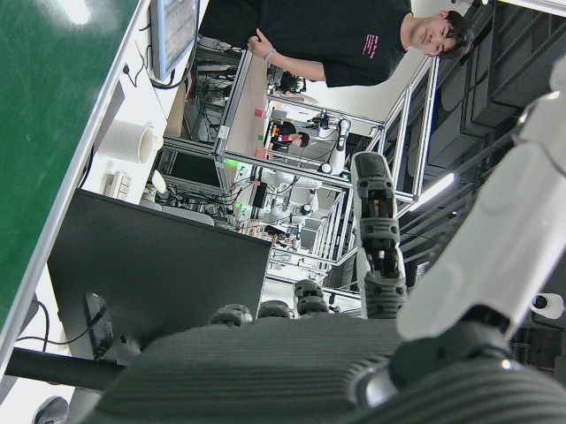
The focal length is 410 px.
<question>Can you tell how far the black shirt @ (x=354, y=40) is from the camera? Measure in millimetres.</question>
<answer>2002 mm</answer>
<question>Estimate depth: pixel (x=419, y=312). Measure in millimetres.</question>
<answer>102 mm</answer>
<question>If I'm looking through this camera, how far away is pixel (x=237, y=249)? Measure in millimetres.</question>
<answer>520 mm</answer>
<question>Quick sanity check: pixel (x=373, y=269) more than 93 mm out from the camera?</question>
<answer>yes</answer>
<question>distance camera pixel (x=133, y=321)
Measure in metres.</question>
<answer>0.64 m</answer>
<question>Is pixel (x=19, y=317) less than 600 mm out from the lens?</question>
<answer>yes</answer>
